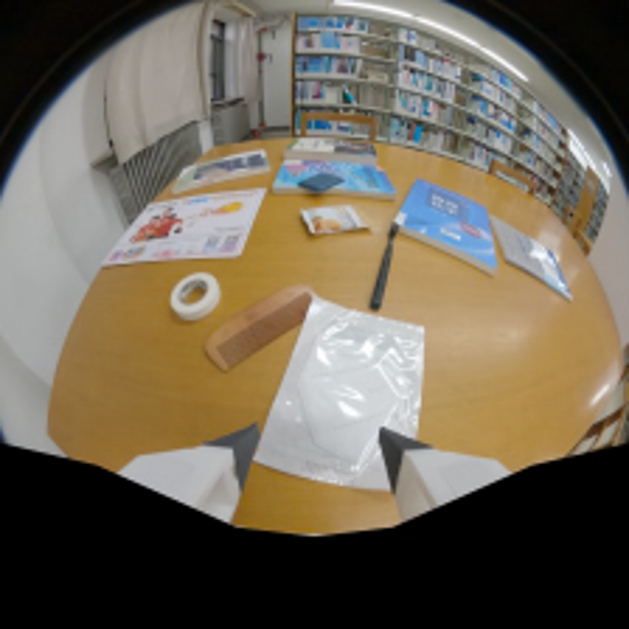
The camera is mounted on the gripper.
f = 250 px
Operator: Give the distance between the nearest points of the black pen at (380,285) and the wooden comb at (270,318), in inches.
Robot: 2.7
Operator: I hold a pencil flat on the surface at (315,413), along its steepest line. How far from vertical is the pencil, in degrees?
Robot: 89
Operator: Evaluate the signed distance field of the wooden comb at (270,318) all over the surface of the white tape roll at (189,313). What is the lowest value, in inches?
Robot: 1.2
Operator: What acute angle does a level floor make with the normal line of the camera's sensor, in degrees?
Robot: 54
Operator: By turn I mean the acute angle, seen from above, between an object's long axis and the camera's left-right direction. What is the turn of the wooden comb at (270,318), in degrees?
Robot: 39
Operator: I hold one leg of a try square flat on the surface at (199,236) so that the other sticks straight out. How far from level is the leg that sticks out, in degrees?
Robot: 89
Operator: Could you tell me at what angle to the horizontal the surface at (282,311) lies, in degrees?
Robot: 7
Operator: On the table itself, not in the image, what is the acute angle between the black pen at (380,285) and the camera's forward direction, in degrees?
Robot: 19
